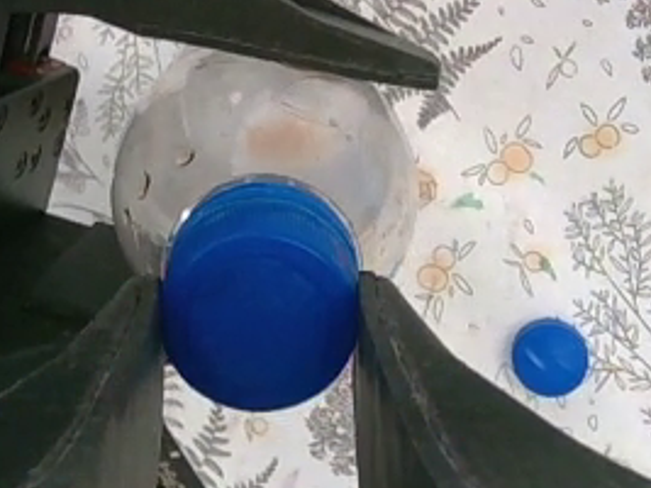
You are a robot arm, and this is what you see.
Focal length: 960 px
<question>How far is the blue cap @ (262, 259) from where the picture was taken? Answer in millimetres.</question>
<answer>It's roughly 135 millimetres from the lens.</answer>
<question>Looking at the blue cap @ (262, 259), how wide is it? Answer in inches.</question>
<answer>Something like 1.1 inches.</answer>
